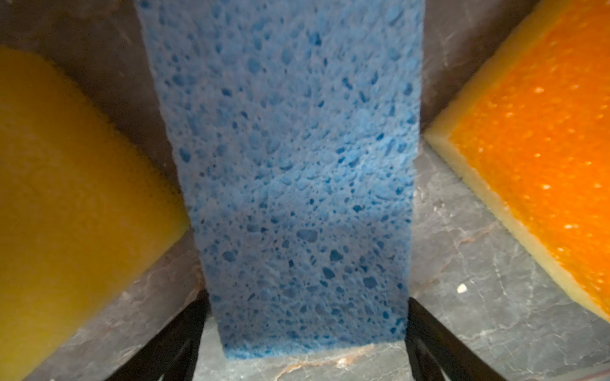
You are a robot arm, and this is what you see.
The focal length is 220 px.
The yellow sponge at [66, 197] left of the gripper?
Yep
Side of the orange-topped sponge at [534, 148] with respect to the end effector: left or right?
Right
